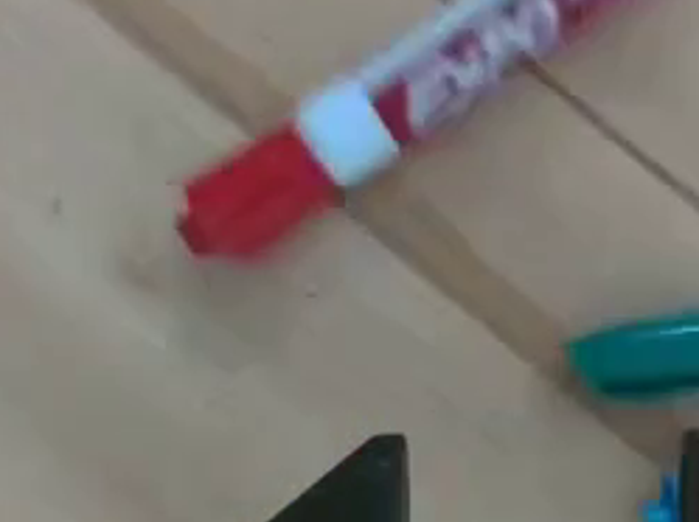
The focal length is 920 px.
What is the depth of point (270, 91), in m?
0.17
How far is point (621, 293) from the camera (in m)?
0.18
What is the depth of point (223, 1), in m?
0.17
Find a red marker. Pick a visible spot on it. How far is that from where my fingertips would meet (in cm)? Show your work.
Where the fingertips would meet: at (565, 484), depth ≈ 10.9 cm
Red marker: at (467, 35), depth ≈ 16.7 cm
Forward = object depth - fingertip depth = 16.7 - 10.9 = 5.8 cm
Right of the fingertips ≈ -1.2 cm
Down from the fingertips ≈ -7.2 cm
Total distance = sqrt(forward^2 + right^2 + down^2) = sqrt(5.8^2 + (-1.2)^2 + (-7.2)^2) = 9.3 cm
